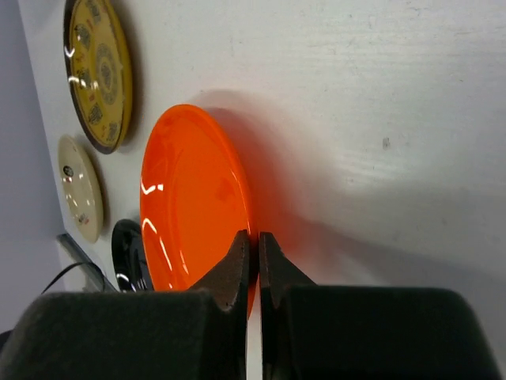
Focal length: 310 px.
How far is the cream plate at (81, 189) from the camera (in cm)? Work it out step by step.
Physical size ≈ 14.6 cm
Opposite edges: (67, 135), (95, 241)
Size in pixels = √((95 − 67)² + (241 − 135)²) = 110 px
Depth = focal length × physical size / size in pixels = 310 × 14.6 / 110 = 41.1 cm
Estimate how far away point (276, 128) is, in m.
0.160
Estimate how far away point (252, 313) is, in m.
0.208
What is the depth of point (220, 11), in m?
0.171
